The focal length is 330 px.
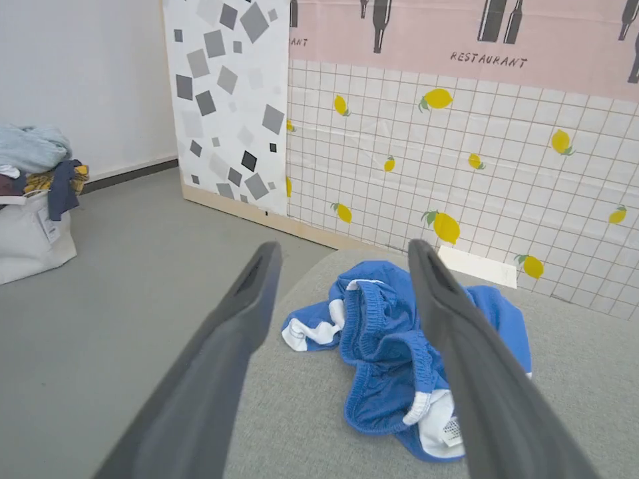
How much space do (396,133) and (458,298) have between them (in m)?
0.915

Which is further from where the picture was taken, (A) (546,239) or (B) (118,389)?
(A) (546,239)

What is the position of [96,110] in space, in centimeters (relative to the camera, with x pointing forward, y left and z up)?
(143.1, 98.2, 57.1)

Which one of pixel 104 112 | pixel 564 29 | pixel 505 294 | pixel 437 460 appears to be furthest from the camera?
pixel 104 112

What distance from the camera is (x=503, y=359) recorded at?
7.8 centimetres

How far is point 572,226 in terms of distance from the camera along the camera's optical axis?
2.685 ft

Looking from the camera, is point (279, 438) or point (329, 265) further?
point (329, 265)

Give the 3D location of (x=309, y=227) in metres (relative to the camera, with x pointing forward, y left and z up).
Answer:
(1.227, 0.039, 0.046)

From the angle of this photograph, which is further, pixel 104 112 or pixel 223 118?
pixel 104 112

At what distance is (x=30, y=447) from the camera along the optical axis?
61.7cm

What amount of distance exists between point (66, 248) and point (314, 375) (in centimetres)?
112.7

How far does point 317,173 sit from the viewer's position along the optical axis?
3.649 feet

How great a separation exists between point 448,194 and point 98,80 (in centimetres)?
150.0

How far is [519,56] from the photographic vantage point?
0.726 metres

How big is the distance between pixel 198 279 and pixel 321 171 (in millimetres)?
530

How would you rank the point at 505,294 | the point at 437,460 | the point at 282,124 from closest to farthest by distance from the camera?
the point at 437,460 → the point at 505,294 → the point at 282,124

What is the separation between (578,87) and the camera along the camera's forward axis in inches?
27.50

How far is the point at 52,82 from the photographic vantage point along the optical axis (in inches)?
49.62

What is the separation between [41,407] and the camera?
0.687 m

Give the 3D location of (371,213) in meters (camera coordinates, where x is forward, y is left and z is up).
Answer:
(1.083, -0.168, 0.089)

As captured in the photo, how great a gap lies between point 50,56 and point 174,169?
0.752 m

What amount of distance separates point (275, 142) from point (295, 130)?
9.4cm

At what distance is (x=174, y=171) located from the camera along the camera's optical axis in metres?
1.864
